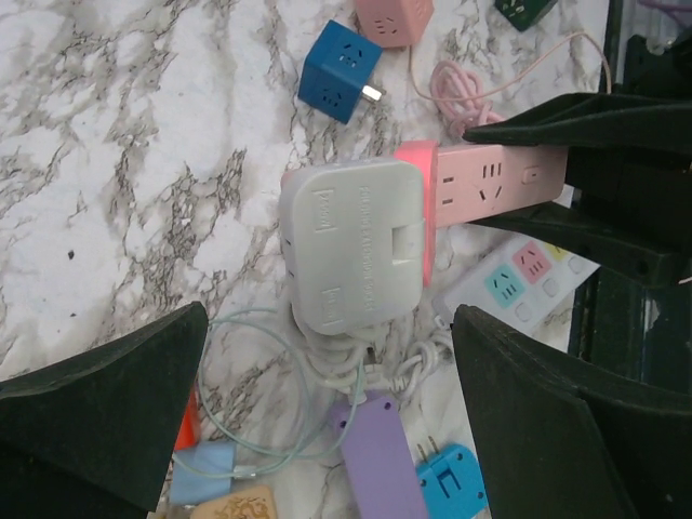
- What distance is the spot at x=402, y=330 from the camera at?
a) 1479 mm
b) 769 mm
c) 400 mm
d) 2845 mm
- c
- Depth ordering question: the spot at x=122, y=120 in front of the spot at x=293, y=197 relative to the camera?
a) No
b) Yes
- a
- From where this photo was taken, how far away is the spot at x=178, y=466?
a) 656 mm
b) 964 mm
c) 304 mm
d) 446 mm
- c
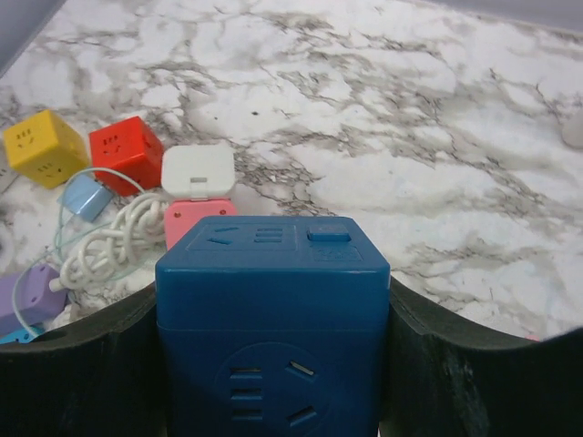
- What distance is the spot at x=234, y=211 from the camera at?
a) 327 mm
b) 614 mm
- a
- Depth ordering question: the spot at x=70, y=129 in front of the spot at x=546, y=166 relative to the camera?
a) Yes
b) No
- b
- From where this photo was taken, how far away is the spot at x=357, y=409?
a) 65 mm
b) 92 mm
- b
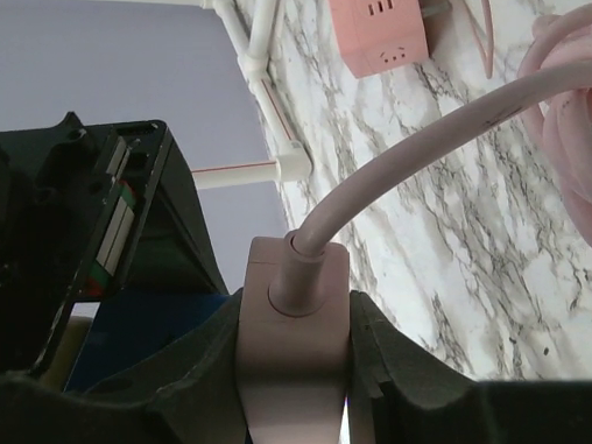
- What distance is the spot at x=75, y=134 from the camera at?
a) 119 mm
b) 71 mm
- a
- Depth ordering question: the spot at x=261, y=57 in front of the spot at x=501, y=195 relative to the camera?
a) No
b) Yes
- a
- From where this photo was taken, how far away is the spot at x=76, y=139?
a) 167 mm
b) 119 mm
- b
